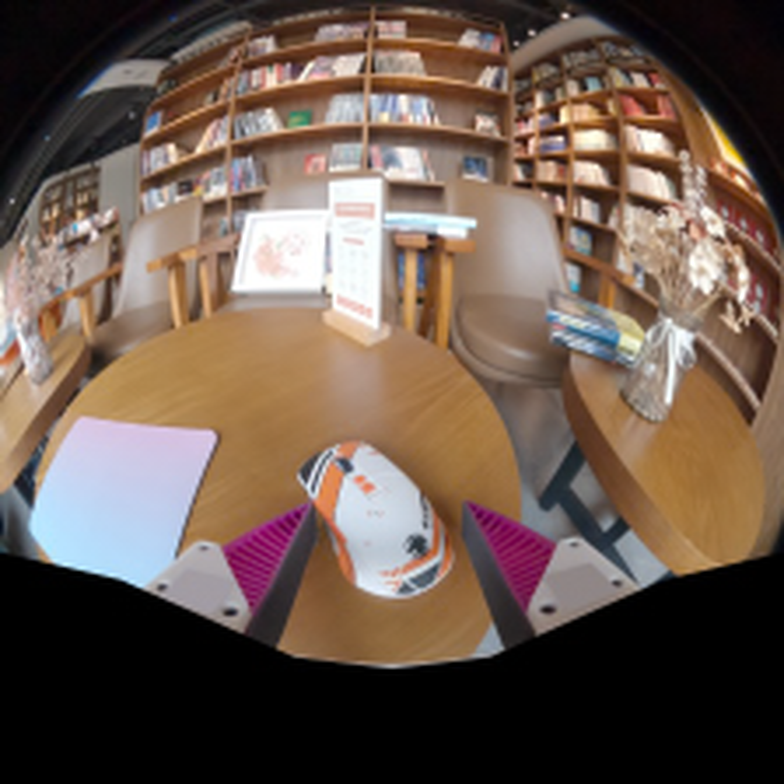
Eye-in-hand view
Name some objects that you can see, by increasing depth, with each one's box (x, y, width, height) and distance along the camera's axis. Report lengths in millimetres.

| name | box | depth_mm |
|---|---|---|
| white orange computer mouse | [298, 441, 157, 157] | 153 |
| white table sign | [329, 178, 56, 151] | 325 |
| book | [546, 290, 98, 67] | 402 |
| brown leather chair | [444, 178, 123, 207] | 781 |
| white framed picture | [231, 210, 98, 84] | 836 |
| brown leather chair | [217, 172, 182, 150] | 837 |
| book | [329, 144, 35, 28] | 1342 |
| book | [462, 154, 28, 28] | 1458 |
| book | [304, 154, 25, 21] | 1515 |
| book | [570, 224, 22, 32] | 2114 |

